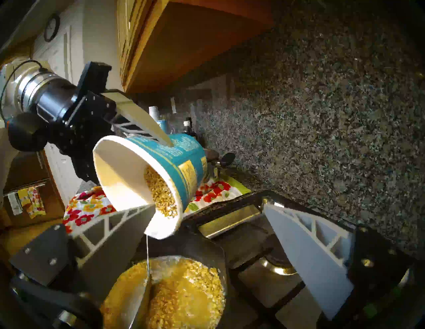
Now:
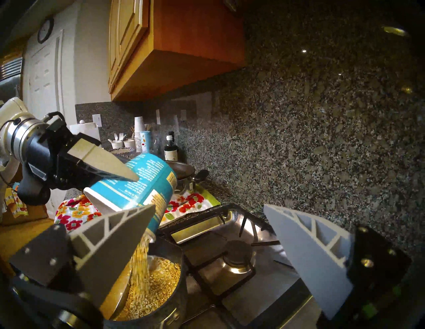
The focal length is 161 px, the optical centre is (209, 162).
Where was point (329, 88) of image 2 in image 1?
[377, 42]
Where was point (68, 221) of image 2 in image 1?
[78, 216]
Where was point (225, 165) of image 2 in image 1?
[253, 147]
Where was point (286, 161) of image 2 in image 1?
[335, 132]
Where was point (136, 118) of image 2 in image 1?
[150, 108]
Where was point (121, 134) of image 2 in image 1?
hidden
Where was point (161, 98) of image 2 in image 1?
[176, 84]
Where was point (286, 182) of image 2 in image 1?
[336, 159]
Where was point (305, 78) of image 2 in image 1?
[349, 32]
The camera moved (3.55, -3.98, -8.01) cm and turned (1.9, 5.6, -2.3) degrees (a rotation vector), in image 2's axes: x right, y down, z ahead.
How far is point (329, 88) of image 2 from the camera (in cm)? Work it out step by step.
Same point in image 1: (377, 42)
Lens distortion: too large to triangulate
Depth by eye ≈ 29.6 cm
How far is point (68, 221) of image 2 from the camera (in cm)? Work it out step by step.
Same point in image 1: (78, 216)
Lens distortion: too large to triangulate
Depth by eye ≈ 45.8 cm
